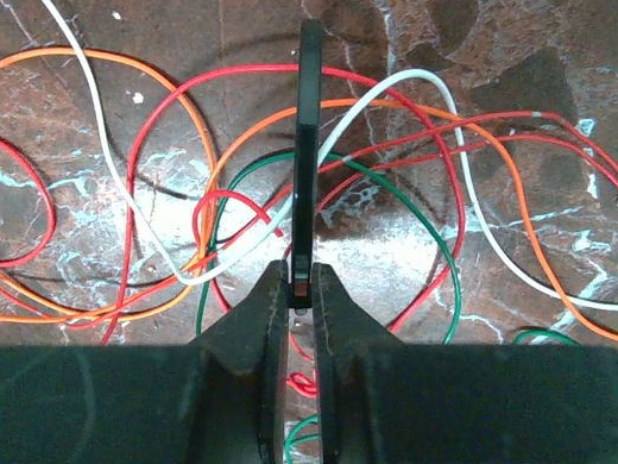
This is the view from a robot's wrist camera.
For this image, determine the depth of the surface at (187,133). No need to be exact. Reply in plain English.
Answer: In camera coordinates, the surface at (187,133) has a depth of 15 centimeters.
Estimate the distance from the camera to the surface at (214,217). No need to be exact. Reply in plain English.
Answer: From where the picture was taken, the surface at (214,217) is about 16 centimeters away.
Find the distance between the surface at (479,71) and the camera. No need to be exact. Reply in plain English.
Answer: The camera sees the surface at (479,71) at a depth of 14 centimeters.
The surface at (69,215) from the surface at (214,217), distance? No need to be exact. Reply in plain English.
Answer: Between the surface at (69,215) and the surface at (214,217), the distance is 6 centimeters.
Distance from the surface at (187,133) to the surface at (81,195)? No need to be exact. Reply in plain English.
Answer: The direct distance between the surface at (81,195) and the surface at (187,133) works out to 5 centimeters.
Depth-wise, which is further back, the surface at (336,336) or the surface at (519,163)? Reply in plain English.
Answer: Of the surface at (336,336) and the surface at (519,163), the one with the larger depth is the surface at (519,163).
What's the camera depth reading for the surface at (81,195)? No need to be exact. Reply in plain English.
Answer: In this image, the depth of the surface at (81,195) is roughly 17 centimeters.
